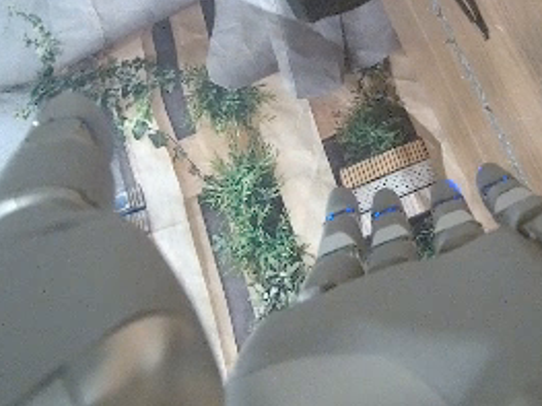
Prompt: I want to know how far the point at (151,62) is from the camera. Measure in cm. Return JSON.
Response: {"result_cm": 70.3}

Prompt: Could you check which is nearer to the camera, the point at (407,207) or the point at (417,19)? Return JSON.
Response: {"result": "point at (417,19)"}

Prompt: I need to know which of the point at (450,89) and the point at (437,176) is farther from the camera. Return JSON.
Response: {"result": "point at (437,176)"}

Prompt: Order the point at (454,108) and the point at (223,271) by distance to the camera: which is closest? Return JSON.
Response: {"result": "point at (454,108)"}

